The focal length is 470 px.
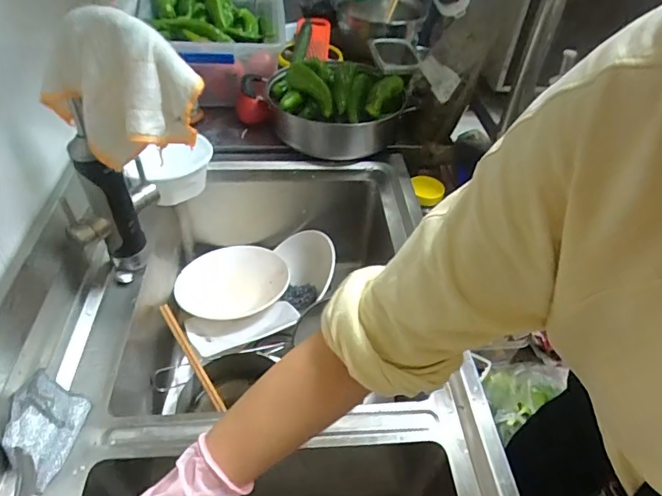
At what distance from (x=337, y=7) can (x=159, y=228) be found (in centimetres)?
96.7

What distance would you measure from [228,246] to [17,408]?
56.2 centimetres

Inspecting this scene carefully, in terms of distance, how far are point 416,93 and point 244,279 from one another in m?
0.559

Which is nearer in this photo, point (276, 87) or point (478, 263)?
point (478, 263)

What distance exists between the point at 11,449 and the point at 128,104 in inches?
15.43

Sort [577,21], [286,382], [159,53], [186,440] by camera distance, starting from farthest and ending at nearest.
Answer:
[577,21] > [186,440] > [159,53] > [286,382]

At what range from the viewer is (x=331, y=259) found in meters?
0.958

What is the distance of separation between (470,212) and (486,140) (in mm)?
1136

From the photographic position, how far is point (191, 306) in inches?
37.47

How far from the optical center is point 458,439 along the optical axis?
0.569 metres

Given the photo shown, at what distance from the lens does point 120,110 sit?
0.526 metres

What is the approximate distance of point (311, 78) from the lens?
0.948 m

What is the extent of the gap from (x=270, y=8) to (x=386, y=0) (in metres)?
0.390

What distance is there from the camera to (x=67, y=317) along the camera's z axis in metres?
0.700

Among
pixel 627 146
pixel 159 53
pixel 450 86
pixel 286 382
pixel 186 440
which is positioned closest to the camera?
pixel 627 146

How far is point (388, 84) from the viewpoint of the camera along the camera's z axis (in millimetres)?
1059

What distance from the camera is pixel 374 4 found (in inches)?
60.96

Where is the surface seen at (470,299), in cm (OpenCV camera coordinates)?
(8.8, 3.3, 29.6)

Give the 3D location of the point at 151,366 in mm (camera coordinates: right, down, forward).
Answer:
(-332, 220, 869)

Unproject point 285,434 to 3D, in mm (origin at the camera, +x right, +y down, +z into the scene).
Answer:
(-36, 147, 371)

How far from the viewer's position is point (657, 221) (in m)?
0.223

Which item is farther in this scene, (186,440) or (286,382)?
(186,440)

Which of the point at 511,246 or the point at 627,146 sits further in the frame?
the point at 511,246
